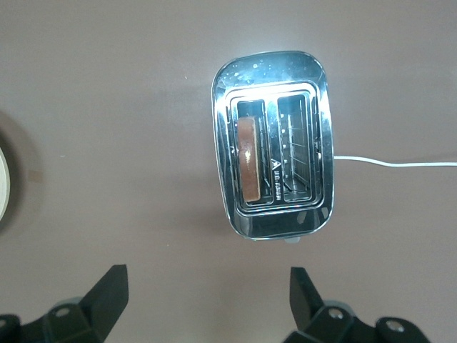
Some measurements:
Question: How far must the fingertips go to be at the toaster? Roughly is fine.
Answer: 23 cm.

Question: Align with the bread: left or right?
Answer: Right.

Question: What up/down adjustment of the end effector, in its own frame, centers it on the bread? Roughly is fine.
Answer: Up by 5 cm.

Question: Advance the TCP 9.4 cm along its approach direction: would it remain short of the bread?
Answer: Yes.

